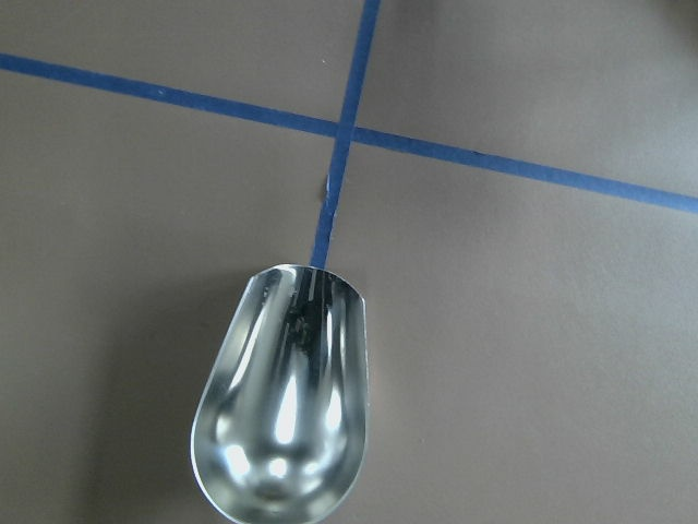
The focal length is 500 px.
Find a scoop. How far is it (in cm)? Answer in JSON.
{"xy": [279, 428], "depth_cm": 29.5}
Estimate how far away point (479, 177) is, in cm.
33.3
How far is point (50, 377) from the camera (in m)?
0.316
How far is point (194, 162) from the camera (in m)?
0.321
